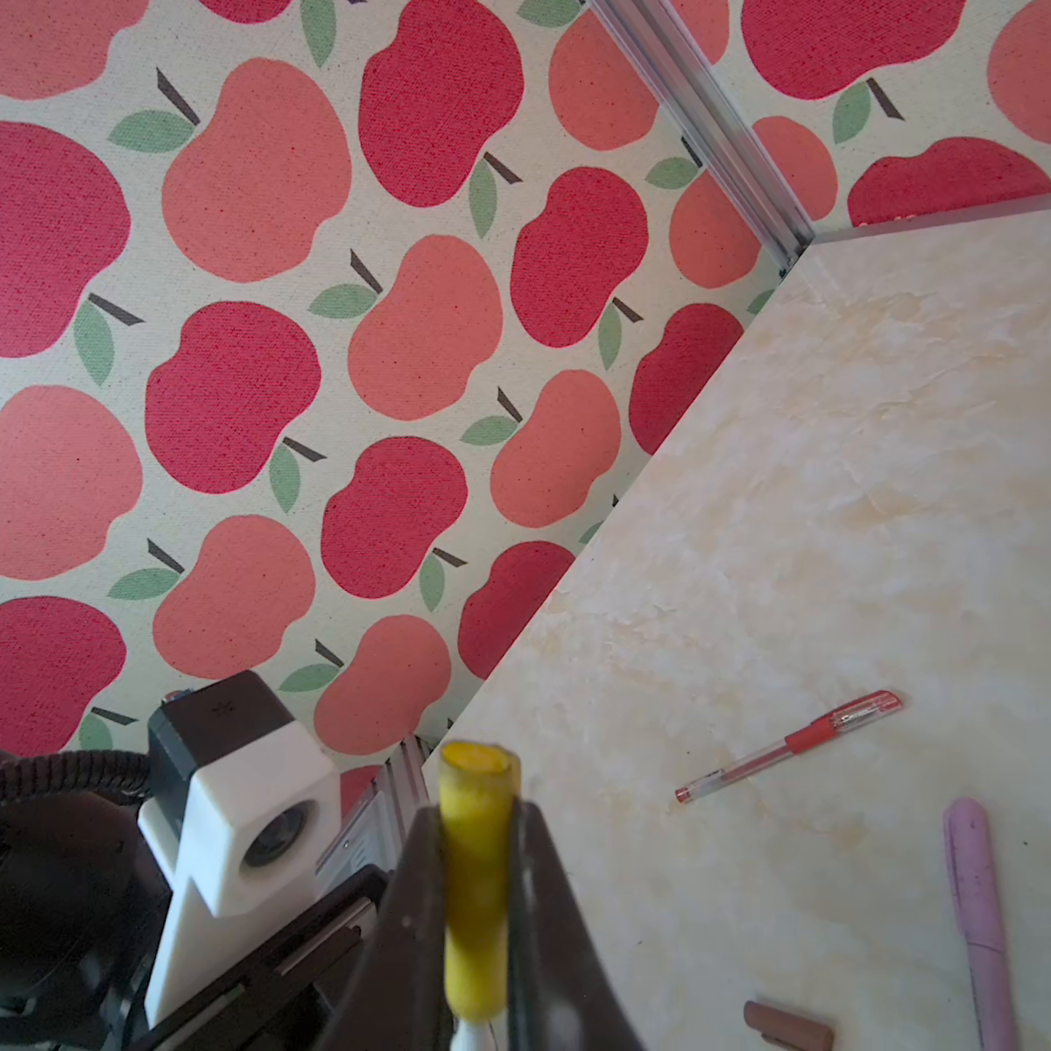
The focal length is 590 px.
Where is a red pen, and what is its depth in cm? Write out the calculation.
Position in the image: (865, 709)
Edges: (675, 794), (896, 696)
Apparent size = √((896 − 675)² + (794 − 696)²) = 242 px
Real size ≈ 14.9 cm
Depth = focal length × real size ÷ apparent size = 590 × 14.9 ÷ 242 = 36.3 cm
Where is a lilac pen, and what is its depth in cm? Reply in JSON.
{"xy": [970, 866], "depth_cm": 27.2}
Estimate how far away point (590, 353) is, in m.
0.68
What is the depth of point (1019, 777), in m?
0.28
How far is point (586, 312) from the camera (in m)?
0.67
